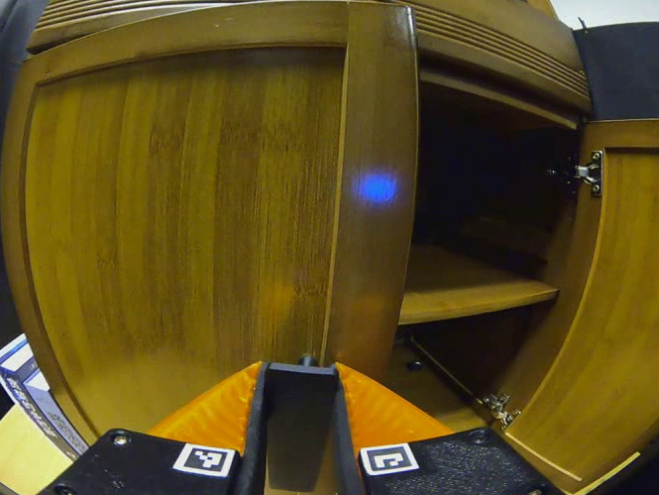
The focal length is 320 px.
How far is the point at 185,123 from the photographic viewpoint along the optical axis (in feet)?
0.440

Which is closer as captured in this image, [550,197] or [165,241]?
[165,241]

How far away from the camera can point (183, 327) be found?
0.162 metres

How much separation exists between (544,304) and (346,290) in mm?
314

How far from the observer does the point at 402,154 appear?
135mm

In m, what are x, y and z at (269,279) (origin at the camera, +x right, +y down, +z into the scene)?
(-0.030, 0.018, 0.156)

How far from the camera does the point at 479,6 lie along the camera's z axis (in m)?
0.176

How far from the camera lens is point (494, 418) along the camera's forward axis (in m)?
0.366

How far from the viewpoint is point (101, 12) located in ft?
0.374

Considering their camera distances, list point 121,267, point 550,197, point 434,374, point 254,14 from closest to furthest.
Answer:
point 254,14 < point 121,267 < point 550,197 < point 434,374

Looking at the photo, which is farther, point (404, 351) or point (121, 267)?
point (404, 351)

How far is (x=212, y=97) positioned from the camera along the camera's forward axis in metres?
0.131

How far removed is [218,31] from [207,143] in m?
0.068

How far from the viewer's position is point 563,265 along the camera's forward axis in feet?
0.940

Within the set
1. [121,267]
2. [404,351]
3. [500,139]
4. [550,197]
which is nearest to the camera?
[121,267]

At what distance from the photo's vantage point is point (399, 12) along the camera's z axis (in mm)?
115

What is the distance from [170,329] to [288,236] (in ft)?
0.311

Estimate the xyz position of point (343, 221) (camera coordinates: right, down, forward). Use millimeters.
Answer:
(6, -13, 139)

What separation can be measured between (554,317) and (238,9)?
1.418 feet

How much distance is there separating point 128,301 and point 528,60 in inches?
14.77

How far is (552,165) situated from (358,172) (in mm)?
298

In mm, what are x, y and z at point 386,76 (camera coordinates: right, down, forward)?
(29, -89, 126)

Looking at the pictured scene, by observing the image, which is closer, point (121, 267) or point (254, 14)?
point (254, 14)
